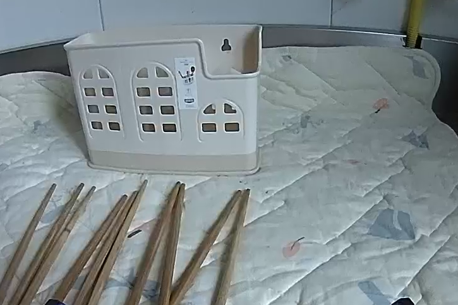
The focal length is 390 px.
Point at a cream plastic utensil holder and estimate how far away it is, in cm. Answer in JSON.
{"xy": [165, 99], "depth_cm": 36.1}
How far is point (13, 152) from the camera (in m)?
0.466
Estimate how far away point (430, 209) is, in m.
0.335
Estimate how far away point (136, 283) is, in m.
0.279
